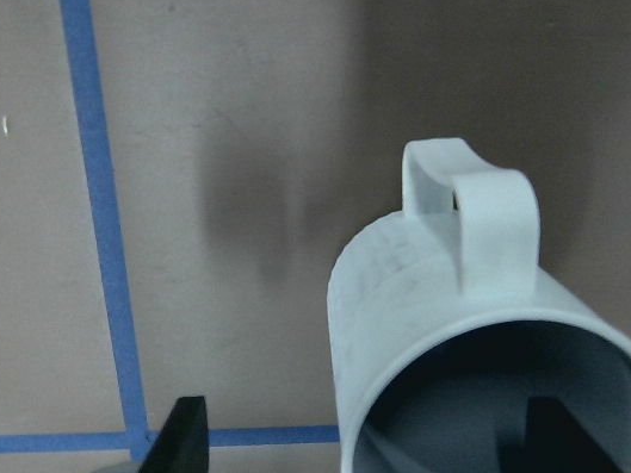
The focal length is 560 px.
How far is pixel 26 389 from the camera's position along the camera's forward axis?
239mm

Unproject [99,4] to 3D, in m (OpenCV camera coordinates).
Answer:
(-0.071, -0.076, 0.183)

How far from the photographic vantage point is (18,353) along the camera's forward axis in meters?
0.232

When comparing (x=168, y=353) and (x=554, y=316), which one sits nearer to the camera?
(x=554, y=316)

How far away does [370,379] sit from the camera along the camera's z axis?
13.5 centimetres

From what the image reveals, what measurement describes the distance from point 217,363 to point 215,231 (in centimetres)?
6.1

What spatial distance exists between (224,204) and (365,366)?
9.5 centimetres

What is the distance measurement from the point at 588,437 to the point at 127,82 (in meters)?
0.173

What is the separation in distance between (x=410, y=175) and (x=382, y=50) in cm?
4.6

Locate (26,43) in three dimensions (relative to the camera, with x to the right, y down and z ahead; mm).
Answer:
(-97, -65, 186)

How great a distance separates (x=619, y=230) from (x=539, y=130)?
56mm

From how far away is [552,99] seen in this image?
0.201 m

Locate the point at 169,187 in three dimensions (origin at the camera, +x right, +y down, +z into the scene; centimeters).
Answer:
(-5.4, -1.8, 20.8)

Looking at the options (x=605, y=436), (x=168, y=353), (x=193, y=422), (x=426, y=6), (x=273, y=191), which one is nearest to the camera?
(x=193, y=422)

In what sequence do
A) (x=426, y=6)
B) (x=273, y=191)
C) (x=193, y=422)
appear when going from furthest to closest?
(x=273, y=191) > (x=426, y=6) > (x=193, y=422)

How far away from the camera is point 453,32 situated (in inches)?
7.52

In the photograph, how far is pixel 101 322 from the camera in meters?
0.228

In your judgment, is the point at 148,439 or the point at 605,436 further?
the point at 148,439

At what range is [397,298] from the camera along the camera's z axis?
15.4cm

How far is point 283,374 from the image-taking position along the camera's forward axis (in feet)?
0.794

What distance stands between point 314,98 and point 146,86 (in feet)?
0.192

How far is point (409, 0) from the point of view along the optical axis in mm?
186

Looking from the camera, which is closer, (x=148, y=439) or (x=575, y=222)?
(x=575, y=222)
